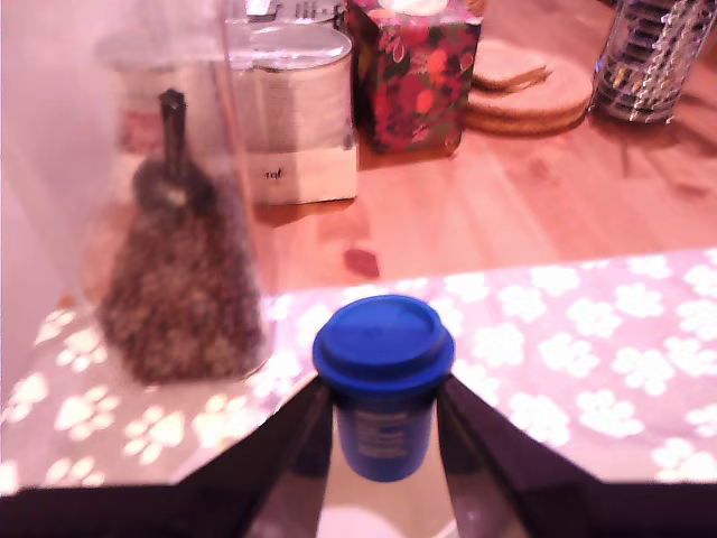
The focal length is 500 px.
Verify: the spot at (x=650, y=343) has smaller depth from the camera than the spot at (x=155, y=262). Return a boolean.
false
camera to the spot at (x=514, y=411) distance pls
Report lengths in cm.
28.8 cm
how far is it the spot at (x=514, y=411) to the spot at (x=155, y=262)
Report lengths in cm.
20.8 cm
distance camera the spot at (x=47, y=22)
Report lengths in cm.
16.2 cm
Tell me the distance between the camera and the spot at (x=640, y=432). Report lengths in cm.
28.0 cm
Does the spot at (x=114, y=355) lie beyond 57 cm of the camera? Return a boolean.
false
i need the depth for the spot at (x=669, y=55)
Report lengths in cm.
50.8 cm
